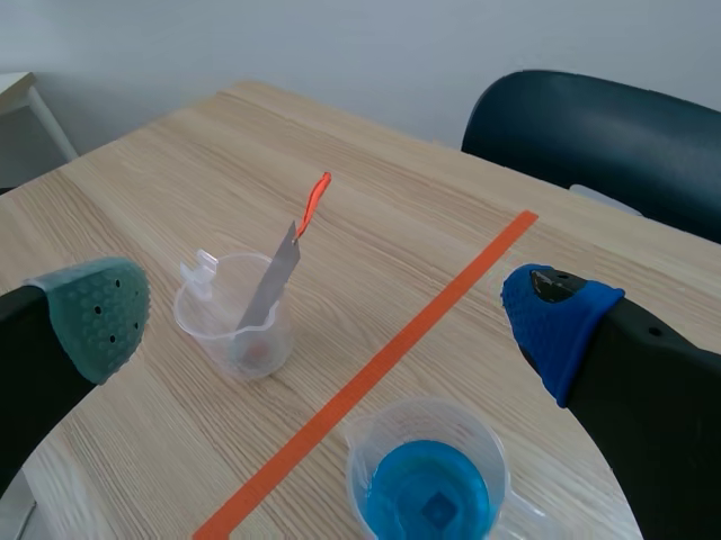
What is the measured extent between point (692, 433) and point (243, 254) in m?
0.371

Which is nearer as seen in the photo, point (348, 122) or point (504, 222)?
point (504, 222)

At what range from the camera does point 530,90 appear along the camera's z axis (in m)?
0.614

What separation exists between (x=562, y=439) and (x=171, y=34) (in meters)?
1.080

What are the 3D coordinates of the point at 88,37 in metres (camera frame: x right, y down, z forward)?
(-0.639, -0.528, 0.994)

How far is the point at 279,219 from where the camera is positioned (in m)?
0.566

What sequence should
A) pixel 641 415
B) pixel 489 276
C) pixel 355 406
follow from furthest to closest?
pixel 489 276 > pixel 355 406 > pixel 641 415

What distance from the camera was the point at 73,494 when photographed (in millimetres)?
352

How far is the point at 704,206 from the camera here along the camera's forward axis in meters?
0.492

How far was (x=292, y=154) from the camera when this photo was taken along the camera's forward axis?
2.199ft

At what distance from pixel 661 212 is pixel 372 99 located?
60.4 cm

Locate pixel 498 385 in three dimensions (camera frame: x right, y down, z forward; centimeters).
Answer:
(11.3, 10.1, 37.9)

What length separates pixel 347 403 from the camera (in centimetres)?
38.2

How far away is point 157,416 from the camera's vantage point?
392 mm

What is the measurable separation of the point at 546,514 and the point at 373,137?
1.770ft

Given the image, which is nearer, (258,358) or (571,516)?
(571,516)

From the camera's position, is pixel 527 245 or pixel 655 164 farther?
pixel 655 164

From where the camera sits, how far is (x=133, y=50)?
3.298 feet

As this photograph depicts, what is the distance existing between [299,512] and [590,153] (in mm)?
542

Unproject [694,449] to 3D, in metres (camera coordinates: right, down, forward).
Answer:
(0.048, 0.027, 0.063)

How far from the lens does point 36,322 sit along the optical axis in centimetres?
7.8

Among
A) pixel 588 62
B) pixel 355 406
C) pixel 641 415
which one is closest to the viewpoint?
pixel 641 415

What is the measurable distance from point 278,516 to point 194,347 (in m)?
0.191
